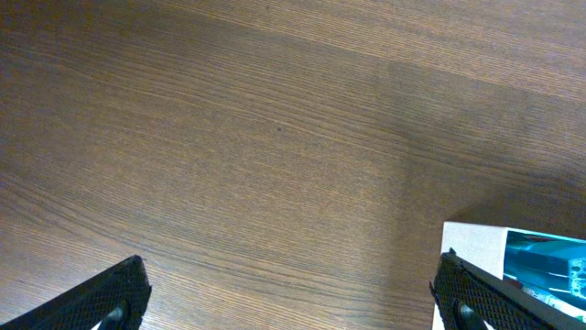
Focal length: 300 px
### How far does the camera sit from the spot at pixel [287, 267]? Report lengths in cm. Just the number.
30.1

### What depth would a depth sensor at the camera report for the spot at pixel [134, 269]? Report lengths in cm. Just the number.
8.8

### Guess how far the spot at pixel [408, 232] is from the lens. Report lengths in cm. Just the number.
30.1

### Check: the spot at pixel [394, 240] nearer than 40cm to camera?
yes

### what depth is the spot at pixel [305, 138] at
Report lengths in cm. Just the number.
32.0

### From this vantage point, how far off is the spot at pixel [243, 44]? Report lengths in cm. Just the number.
34.0

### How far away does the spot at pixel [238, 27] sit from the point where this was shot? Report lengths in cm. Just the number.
34.4

